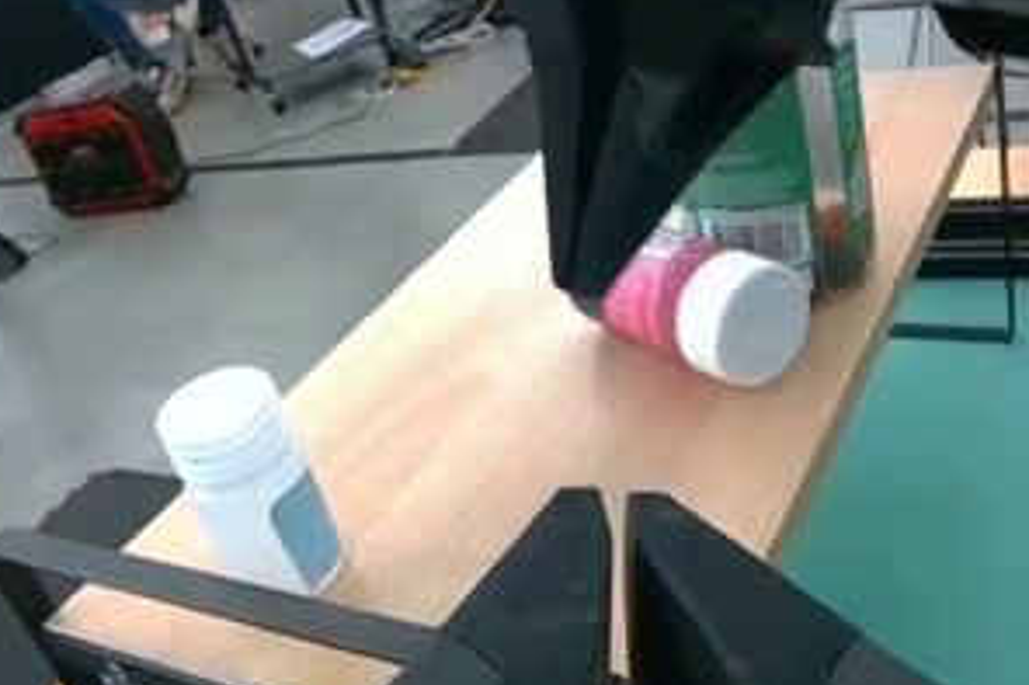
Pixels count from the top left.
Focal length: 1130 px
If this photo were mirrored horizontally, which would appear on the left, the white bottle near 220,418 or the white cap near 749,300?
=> the white cap
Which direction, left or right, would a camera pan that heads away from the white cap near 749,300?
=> left
